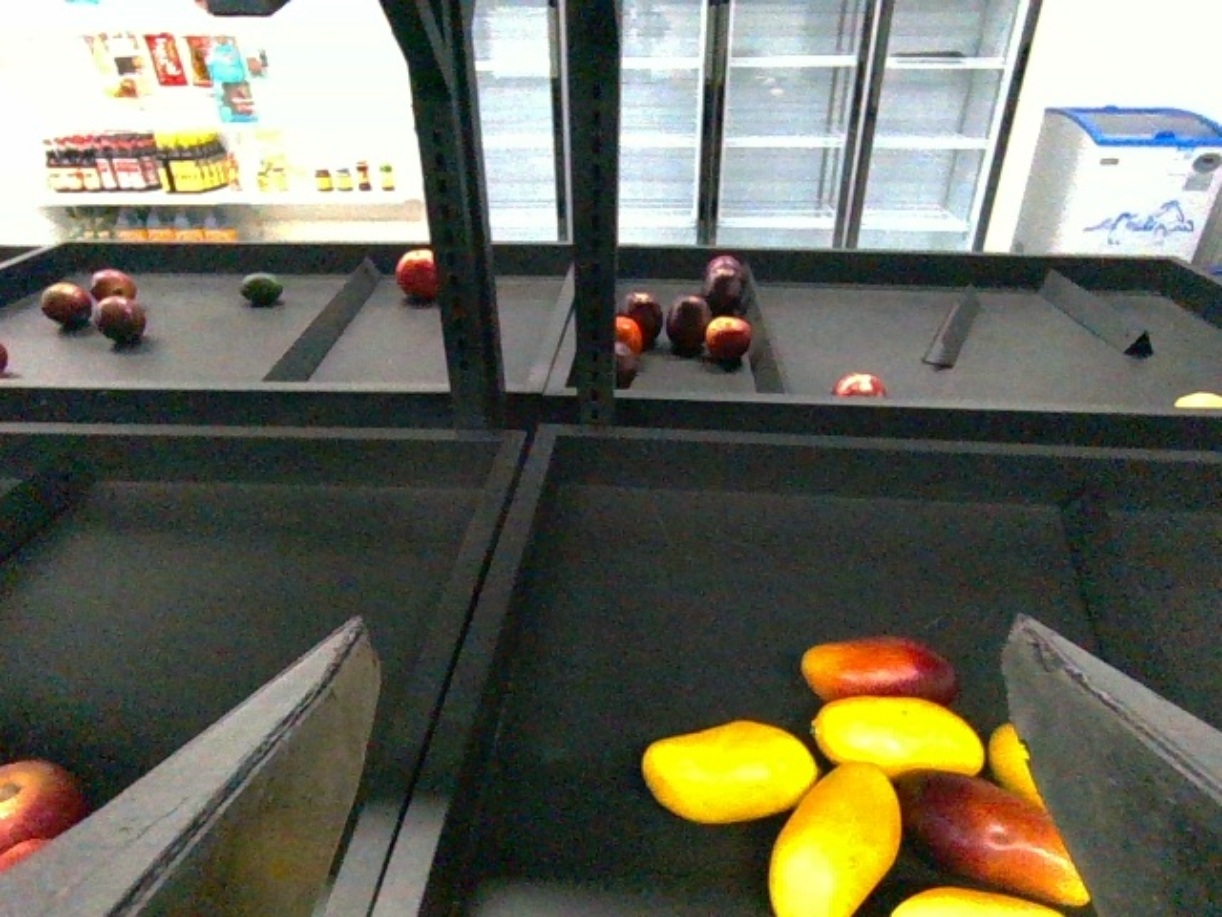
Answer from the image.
> i need the depth for the dark tray at pixel (669, 572)
Use centimetres. Answer in a sentence.
The dark tray at pixel (669, 572) sits about 77.0 cm away.
> how long the mango at pixel (732, 772) is (centimetres)? Tell me briefly.
around 11.4 cm
> What distance is the mango at pixel (732, 772) from the camera at (centimetres)? Tell me briefly.
51.9 cm from the camera.
